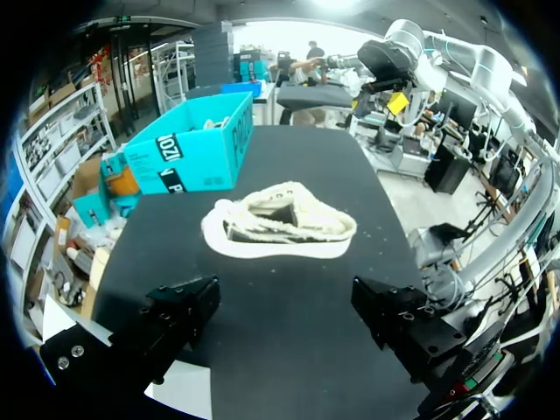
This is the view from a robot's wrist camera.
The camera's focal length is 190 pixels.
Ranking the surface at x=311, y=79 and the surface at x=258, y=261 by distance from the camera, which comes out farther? the surface at x=311, y=79
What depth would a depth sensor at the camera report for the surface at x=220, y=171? 38.3 cm
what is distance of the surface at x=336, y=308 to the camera 25.3 cm
